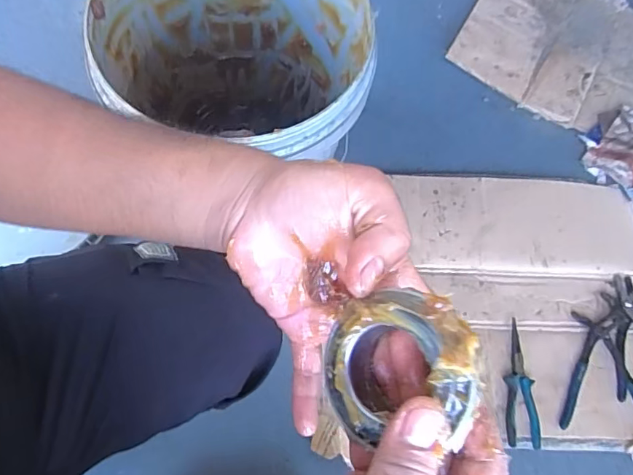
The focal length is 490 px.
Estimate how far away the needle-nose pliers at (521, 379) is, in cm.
76.5
